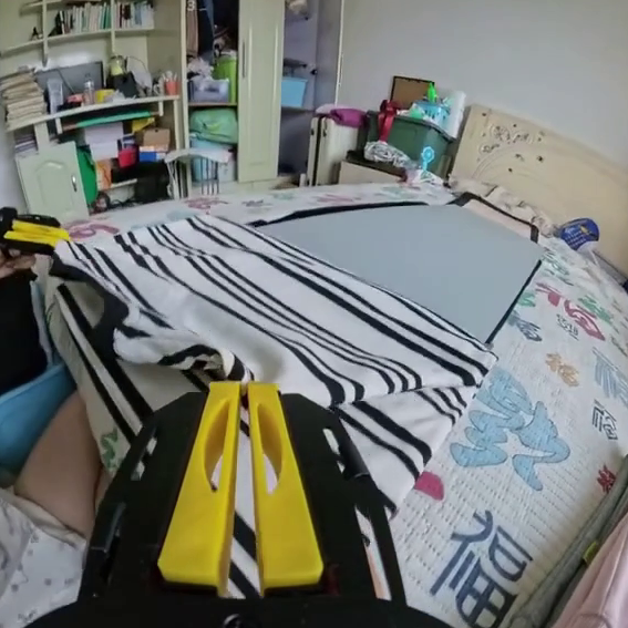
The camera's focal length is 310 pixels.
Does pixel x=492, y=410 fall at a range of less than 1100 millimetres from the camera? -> Yep.
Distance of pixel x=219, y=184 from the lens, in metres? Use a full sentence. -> Looking through the camera, pixel x=219, y=184 is about 3.592 metres away.
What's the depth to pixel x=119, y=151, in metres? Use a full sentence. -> Pixel x=119, y=151 sits 2.870 metres from the camera.
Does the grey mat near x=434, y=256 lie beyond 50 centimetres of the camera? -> Yep.
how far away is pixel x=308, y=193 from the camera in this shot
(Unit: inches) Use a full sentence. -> Looking through the camera, pixel x=308, y=193 is about 56.7 inches away.
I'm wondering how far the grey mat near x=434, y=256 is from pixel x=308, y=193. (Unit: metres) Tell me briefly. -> Straight-line distance, pixel x=308, y=193 to the grey mat near x=434, y=256: 0.781 metres.
